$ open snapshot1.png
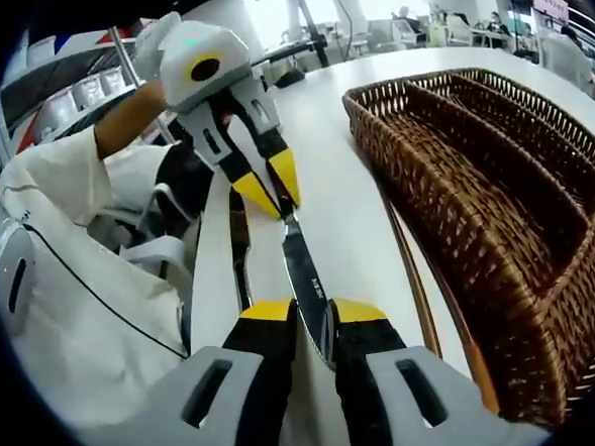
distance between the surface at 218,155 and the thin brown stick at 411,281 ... 6.6 inches
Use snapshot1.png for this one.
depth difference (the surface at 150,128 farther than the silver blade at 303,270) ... 61.6 inches
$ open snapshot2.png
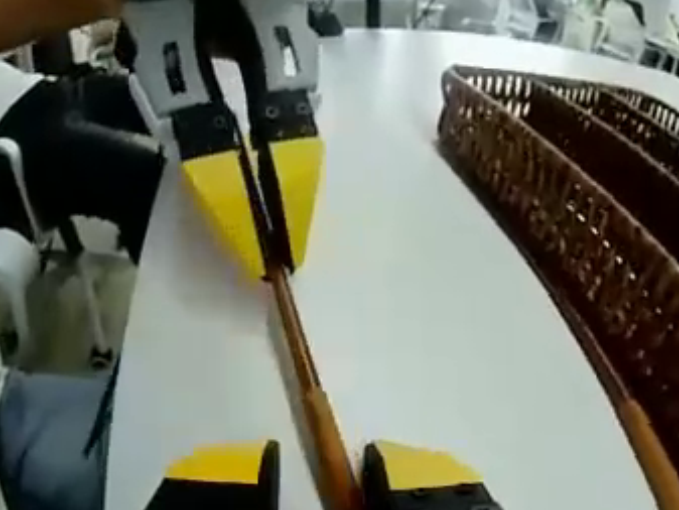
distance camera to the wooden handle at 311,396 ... 5.1 inches
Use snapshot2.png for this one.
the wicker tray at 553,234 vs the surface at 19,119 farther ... the surface at 19,119
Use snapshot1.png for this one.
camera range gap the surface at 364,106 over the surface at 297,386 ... 4.5 inches
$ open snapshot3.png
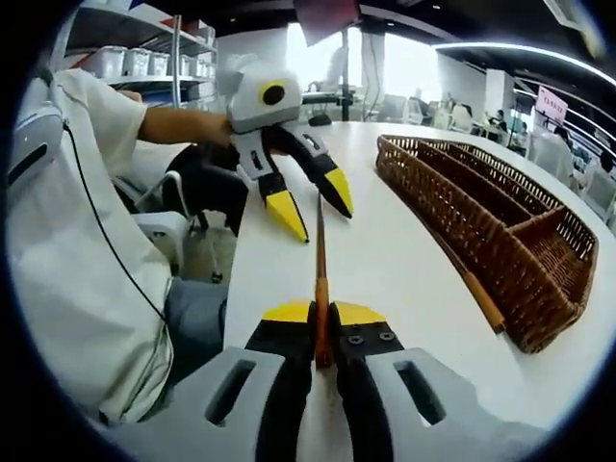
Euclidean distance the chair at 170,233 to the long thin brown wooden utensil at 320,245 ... 16.2 inches
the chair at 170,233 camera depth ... 15.2 inches
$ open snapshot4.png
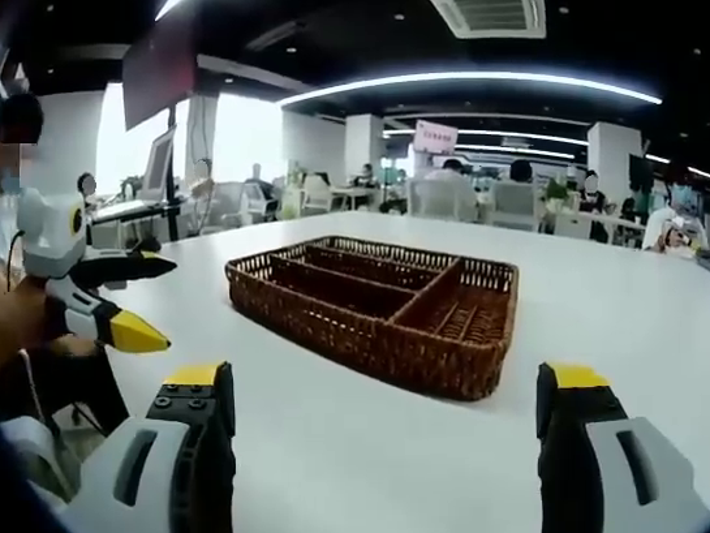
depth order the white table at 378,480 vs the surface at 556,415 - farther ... the white table at 378,480
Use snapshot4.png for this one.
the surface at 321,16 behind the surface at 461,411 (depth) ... 80.0 inches
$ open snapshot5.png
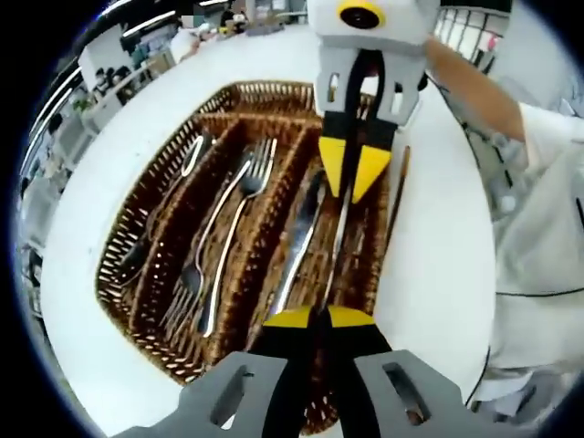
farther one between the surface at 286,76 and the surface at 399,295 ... the surface at 286,76
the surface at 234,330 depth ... 4.5 inches
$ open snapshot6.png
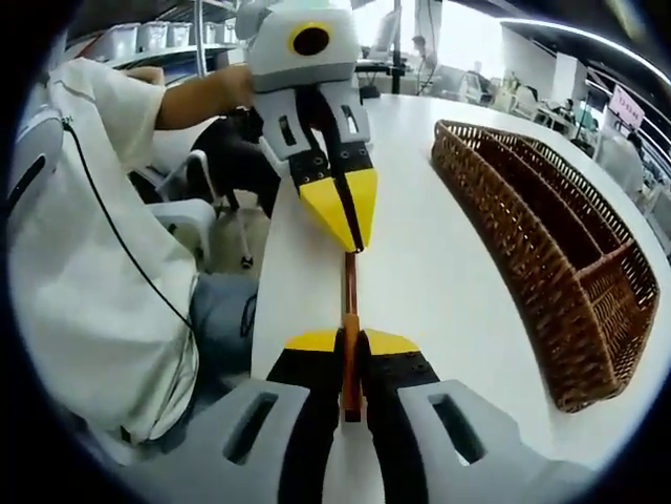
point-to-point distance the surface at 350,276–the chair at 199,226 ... 16.1 inches
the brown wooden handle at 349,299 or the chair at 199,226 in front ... the brown wooden handle
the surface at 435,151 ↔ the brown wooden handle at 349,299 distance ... 9.0 inches
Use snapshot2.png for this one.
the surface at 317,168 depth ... 6.3 inches
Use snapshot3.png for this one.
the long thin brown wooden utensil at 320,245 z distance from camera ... 6.7 inches
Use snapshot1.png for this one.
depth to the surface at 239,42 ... 4.3 inches
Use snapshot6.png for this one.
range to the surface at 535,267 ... 4.5 inches
